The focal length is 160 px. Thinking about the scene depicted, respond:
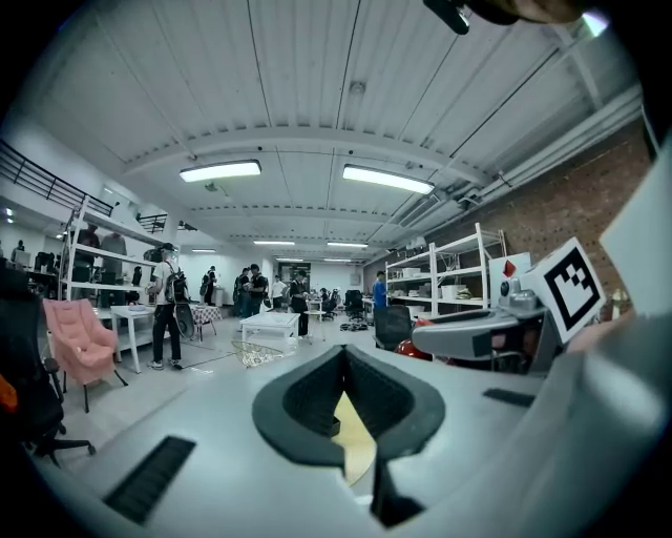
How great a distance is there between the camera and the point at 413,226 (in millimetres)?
3452

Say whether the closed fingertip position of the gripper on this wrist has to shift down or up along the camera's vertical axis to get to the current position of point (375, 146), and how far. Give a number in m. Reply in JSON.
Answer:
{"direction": "up", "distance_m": 1.373}

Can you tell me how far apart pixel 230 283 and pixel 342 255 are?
384.3 cm

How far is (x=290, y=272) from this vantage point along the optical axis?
16.197 feet

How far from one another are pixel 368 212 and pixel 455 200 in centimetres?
178.6

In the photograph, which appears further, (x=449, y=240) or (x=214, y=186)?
(x=449, y=240)

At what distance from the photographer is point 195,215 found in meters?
3.00

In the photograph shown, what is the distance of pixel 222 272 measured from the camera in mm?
4655

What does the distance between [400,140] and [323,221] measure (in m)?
2.55

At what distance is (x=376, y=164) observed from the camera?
198.8 centimetres

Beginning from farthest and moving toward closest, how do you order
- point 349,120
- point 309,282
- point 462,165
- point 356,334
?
point 309,282 > point 356,334 > point 462,165 > point 349,120

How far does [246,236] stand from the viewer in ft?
15.01

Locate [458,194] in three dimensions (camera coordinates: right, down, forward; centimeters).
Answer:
(201.5, -120.2, 213.4)

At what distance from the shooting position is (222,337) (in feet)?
9.27

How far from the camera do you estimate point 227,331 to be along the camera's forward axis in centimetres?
326.2

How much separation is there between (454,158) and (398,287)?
3611 millimetres

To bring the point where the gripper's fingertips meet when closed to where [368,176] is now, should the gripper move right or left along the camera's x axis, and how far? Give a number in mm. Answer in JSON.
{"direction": "right", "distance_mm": 362}

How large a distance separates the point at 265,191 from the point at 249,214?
0.85 m

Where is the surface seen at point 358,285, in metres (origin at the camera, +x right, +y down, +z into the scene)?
(0.703, 0.604, 5.171)

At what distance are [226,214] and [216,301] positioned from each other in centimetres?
325.2

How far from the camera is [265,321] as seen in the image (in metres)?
1.81

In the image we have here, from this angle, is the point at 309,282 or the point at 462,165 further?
the point at 309,282

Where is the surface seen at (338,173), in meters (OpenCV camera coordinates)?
(0.021, -1.426, 2.226)

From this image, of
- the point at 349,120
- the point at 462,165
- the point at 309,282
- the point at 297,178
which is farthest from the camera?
the point at 309,282

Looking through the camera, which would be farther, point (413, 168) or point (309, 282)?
point (309, 282)

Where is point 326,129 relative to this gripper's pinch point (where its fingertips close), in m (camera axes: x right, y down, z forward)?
(-0.130, -1.555, 1.305)

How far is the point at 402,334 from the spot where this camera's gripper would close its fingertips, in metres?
1.98
